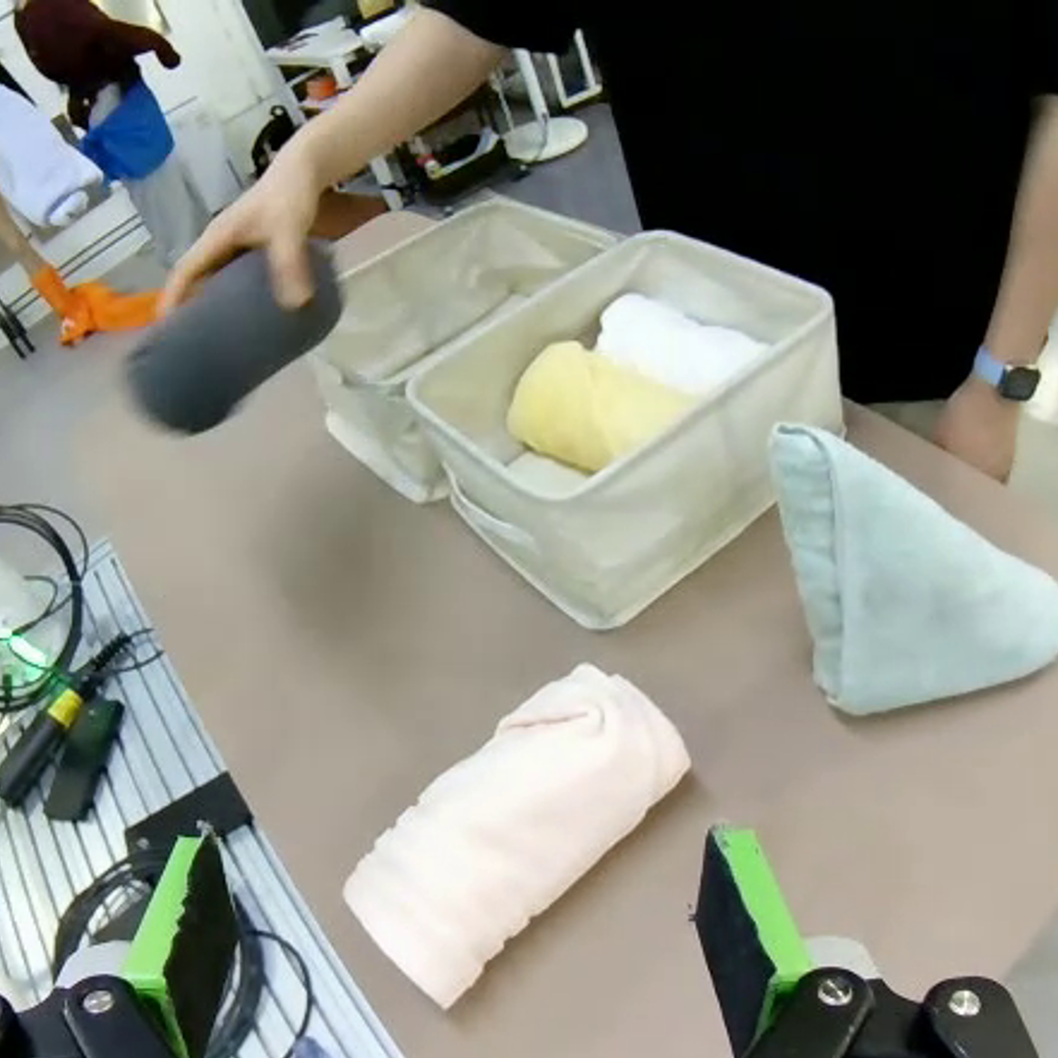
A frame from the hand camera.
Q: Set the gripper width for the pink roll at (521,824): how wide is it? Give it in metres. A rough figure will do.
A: roughly 0.10 m
